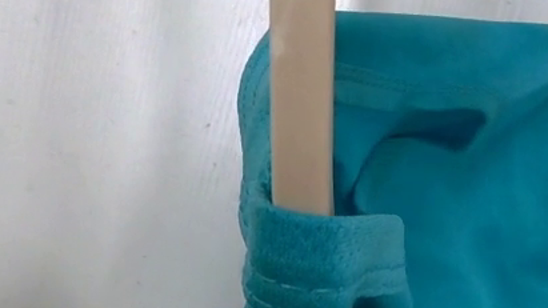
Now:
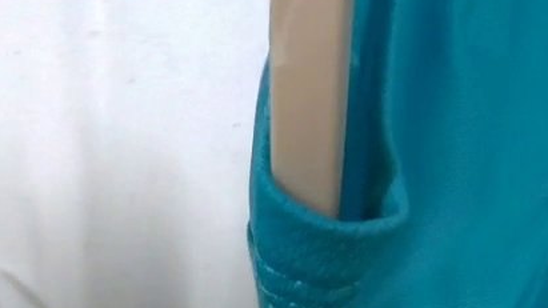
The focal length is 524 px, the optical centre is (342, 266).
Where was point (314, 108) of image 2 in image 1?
moved
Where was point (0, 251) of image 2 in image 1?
out of view
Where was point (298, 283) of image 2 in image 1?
moved
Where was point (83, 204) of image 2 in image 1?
out of view
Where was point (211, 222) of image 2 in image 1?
out of view
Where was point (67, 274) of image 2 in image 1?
out of view
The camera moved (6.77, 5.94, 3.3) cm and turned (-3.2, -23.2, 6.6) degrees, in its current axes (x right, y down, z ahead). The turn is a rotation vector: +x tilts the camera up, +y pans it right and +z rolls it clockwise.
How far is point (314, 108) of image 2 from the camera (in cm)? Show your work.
Match in image 1: it moved, so can't triangulate
Depth: about 6.6 cm
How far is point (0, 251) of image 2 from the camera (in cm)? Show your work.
Match in image 1: out of view, so can't triangulate
Depth: about 37.4 cm
